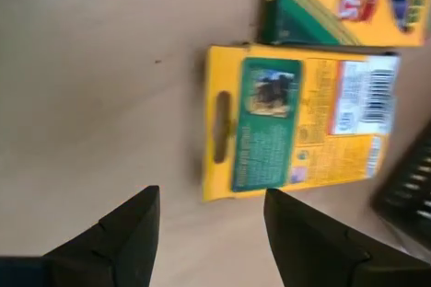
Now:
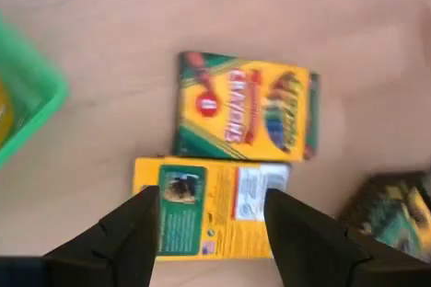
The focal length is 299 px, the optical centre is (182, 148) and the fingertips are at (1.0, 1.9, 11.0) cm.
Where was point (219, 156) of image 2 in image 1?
[325, 41]
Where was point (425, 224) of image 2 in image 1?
out of view
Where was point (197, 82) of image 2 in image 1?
out of view
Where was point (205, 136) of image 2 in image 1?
[313, 10]
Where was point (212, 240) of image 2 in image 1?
[303, 165]
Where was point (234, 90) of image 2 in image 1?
out of view
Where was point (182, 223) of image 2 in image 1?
[269, 145]
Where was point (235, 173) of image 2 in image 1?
[338, 69]
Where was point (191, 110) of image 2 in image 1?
out of view
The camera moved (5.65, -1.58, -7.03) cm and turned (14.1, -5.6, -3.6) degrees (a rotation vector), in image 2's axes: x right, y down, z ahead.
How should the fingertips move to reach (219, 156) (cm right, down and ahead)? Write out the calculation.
Match in image 1: (325, 41)
Lens distortion: small
With the camera's turn undone = (325, 41) rotated by (-14.1, 5.6, 3.6) degrees = (358, 125)
Disparity in x = 358 − 219 = 139 px
Pixels from centre = 358 − 182 = 176 px
Depth = (focal length × move right − pixels from centre × move ahead) / disparity = (299 × 5.65 − 176 × (-7.03)) / 139 = (1689.35 − (-1237.28)) / 139 = 2926.63 / 139 = 21.1 cm
Right of the camera = (x − centre x) × depth / focal length = (219 − 182) × 21.1 / 299 = 2.6 cm
Down from the camera = (y − centre y) × depth / focal length = (156 − 148) × 21.1 / 299 = 0.6 cm
From the fingertips = (right, down, depth) − fingertips = (2.6, 0.6, 21.1) − (1.0, 1.9, 11.0) = (1.6, -1.3, 10.1) cm
Would closing now pinch that exact spot? no
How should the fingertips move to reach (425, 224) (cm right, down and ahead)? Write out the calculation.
Match in image 1: out of view, so can't triangulate
Depth by eye ≈ 26.8 cm
Right of the camera ≈ 22.1 cm
Down from the camera ≈ 6.9 cm
From the fingertips = (right, down, depth) − fingertips = (22.1, 6.9, 26.8) − (1.0, 1.9, 11.0) = (21.1, 5.0, 15.8) cm
Would closing now pinch that exact spot? no
